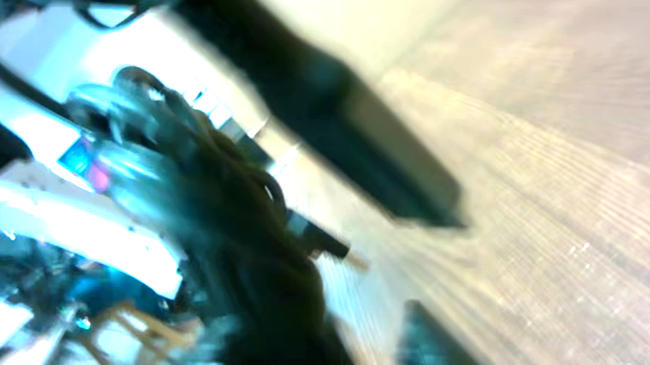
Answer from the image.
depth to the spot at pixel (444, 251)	0.41m.
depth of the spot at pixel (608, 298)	0.27m.
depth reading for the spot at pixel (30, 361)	1.39m.
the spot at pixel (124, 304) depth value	1.61m.
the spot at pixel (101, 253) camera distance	0.40m.
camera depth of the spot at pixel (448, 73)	0.71m.
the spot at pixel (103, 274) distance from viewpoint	1.60m.
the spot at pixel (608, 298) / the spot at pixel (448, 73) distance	0.52m.
